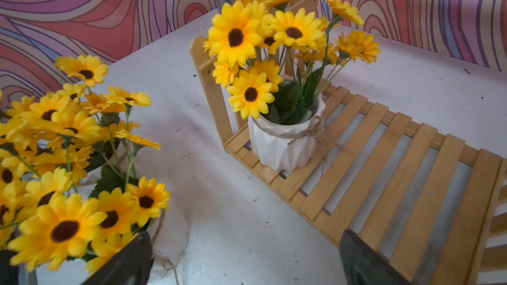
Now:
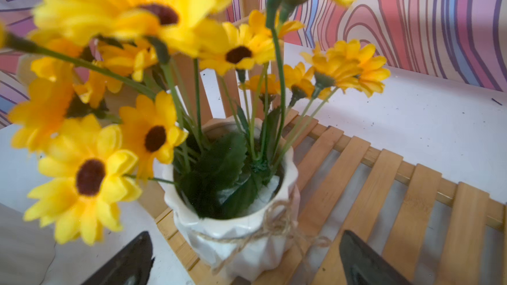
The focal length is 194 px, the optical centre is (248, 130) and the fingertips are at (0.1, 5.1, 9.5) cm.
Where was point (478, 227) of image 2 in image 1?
[425, 147]
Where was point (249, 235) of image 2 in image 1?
[300, 133]
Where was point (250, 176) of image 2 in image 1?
[297, 108]
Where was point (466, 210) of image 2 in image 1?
[421, 138]
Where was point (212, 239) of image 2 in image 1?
[280, 136]
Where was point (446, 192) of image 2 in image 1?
[412, 128]
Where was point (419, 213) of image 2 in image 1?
[392, 140]
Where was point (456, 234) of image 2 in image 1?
[411, 151]
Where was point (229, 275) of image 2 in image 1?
[279, 166]
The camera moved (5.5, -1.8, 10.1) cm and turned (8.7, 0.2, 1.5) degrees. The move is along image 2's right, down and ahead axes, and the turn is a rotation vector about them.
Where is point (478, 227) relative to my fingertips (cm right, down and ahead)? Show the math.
In image 1: (425, 147)
Lens distortion: small, but non-square pixels can throw off triangulation
Estimated depth ≈ 15.7 cm
Right of the camera ≈ 18.7 cm
Down from the camera ≈ 7.3 cm
Offset = (right, down, depth) − fingertips = (18.7, 7.3, 15.7) − (0.1, 5.1, 9.5) = (18.6, 2.2, 6.2) cm
If I closed now, would that point be between the fingertips? no
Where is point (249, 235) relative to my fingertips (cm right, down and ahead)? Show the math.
In image 1: (300, 133)
Lens distortion: small, but non-square pixels can throw off triangulation
Estimated depth ≈ 9.7 cm
Right of the camera ≈ 0.1 cm
Down from the camera ≈ 4.9 cm
Offset = (right, down, depth) − fingertips = (0.1, 4.9, 9.7) − (0.1, 5.1, 9.5) = (0.0, -0.2, 0.2) cm
If I closed now, would that point be between the fingertips? yes
